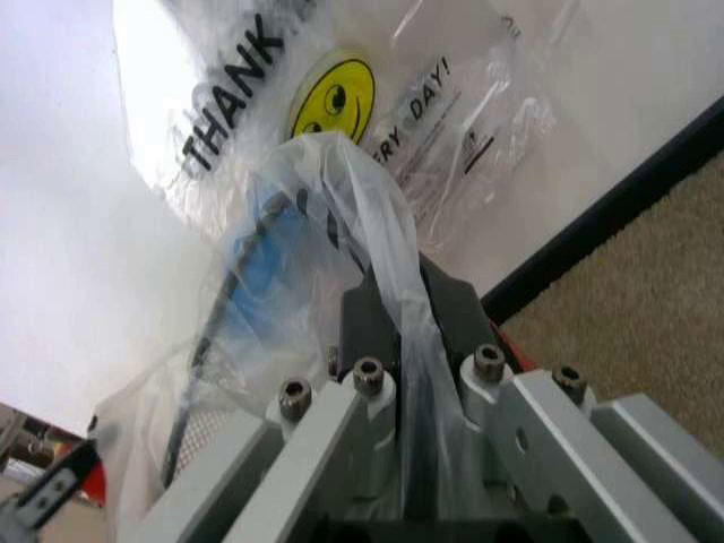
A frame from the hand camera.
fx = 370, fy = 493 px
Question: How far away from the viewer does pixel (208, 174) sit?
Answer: 37.3 cm

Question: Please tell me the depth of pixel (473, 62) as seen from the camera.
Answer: 34.8 cm

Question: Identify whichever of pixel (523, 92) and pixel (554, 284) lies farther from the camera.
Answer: pixel (554, 284)

